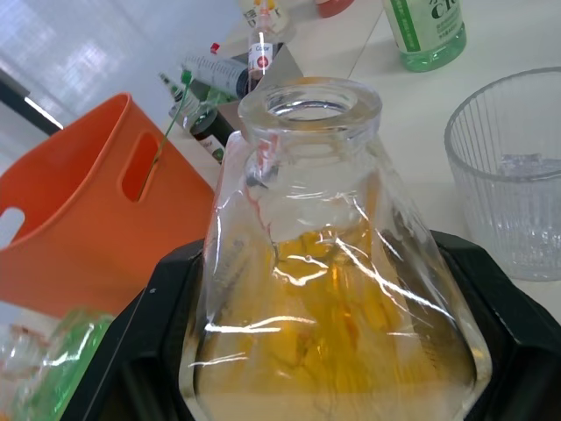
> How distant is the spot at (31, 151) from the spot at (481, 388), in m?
about 0.469 m
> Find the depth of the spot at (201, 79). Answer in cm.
about 48.7 cm
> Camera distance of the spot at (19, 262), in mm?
about 252 mm
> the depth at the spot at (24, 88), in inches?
about 23.8 in
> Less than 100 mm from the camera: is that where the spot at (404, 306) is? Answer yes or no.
yes
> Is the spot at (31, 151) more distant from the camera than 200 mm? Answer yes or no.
yes
